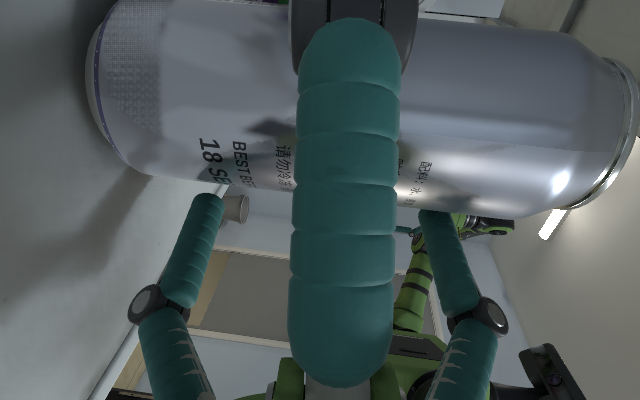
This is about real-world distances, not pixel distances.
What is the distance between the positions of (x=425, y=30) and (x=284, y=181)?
0.063 metres

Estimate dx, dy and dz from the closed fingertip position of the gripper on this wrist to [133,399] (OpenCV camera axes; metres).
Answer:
(-0.382, 0.424, 0.552)

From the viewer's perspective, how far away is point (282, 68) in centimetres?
9.5

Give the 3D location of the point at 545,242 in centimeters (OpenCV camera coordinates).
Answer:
(168.3, 31.7, 249.9)

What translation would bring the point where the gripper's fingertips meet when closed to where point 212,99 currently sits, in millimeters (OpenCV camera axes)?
(-33, -12, -33)

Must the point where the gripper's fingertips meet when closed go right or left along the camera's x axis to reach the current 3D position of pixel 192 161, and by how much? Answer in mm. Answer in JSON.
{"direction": "left", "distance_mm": 44}

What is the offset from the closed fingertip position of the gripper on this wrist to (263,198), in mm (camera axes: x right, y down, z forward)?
(-573, 2, 3254)

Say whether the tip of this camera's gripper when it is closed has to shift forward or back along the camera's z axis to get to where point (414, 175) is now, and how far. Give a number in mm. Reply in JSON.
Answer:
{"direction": "back", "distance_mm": 27}

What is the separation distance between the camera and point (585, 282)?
6.785ft

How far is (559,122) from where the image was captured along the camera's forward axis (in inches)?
3.61

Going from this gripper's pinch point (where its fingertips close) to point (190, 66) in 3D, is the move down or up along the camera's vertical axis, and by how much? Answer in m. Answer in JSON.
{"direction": "up", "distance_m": 0.021}

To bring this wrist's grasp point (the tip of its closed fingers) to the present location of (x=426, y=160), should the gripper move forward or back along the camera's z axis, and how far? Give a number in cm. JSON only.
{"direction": "back", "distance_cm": 3.1}

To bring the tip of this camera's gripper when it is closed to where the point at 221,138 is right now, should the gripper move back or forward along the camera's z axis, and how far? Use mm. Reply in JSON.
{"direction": "back", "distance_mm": 28}

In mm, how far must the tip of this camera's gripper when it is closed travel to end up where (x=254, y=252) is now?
3061

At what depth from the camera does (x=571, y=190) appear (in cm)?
10.3

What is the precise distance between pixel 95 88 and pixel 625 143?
15.6 centimetres

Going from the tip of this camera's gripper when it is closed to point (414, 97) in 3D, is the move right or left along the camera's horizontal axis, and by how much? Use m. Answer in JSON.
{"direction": "right", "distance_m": 0.024}

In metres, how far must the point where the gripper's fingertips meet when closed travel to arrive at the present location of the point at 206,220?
0.055

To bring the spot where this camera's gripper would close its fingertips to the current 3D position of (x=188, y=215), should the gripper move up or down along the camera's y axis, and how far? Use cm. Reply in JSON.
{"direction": "down", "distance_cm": 2.4}
